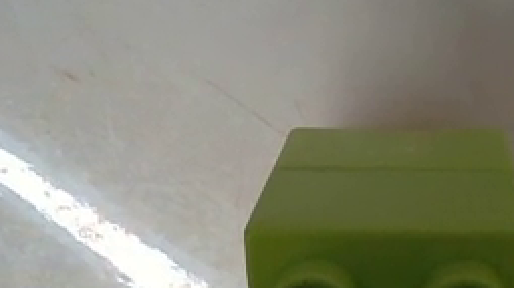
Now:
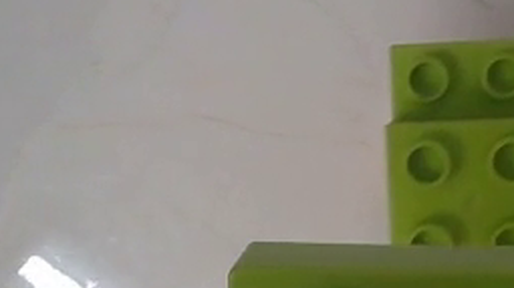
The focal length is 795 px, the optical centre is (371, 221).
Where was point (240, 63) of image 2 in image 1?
[174, 212]
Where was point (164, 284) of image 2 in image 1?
out of view
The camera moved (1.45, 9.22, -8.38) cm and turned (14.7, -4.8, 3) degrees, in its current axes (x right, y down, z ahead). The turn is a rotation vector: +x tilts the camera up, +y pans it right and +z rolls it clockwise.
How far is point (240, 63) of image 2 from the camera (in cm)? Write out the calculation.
Same point in image 1: (174, 212)
Lens distortion: small
With the camera's turn undone = (174, 212) rotated by (-14.7, 4.8, -3) degrees = (244, 427)
Parallax in y = 427 - 63 = 364 px
Pixels from centre = 427 - 221 = 206 px
Depth = (focal length * move down - pixels from centre * move ahead) / parallax = (795 * 9.22 - 206 * (-8.38)) / 364 = (7329.9 - (-1726.28)) / 364 = 9056.18 / 364 = 24.9 cm
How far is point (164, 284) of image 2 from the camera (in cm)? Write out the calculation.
Same point in image 1: out of view, so can't triangulate
Depth by eye ≈ 26.2 cm
